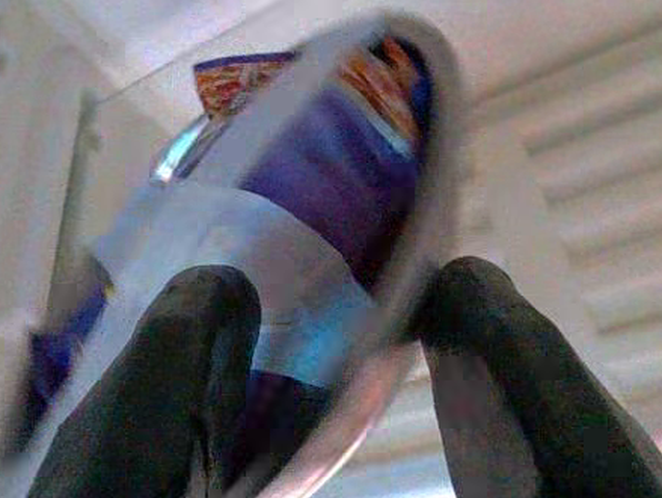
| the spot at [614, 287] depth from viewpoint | 28 cm |
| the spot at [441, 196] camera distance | 11 cm |
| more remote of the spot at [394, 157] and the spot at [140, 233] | the spot at [140, 233] |
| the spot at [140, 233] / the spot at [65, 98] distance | 15 cm |
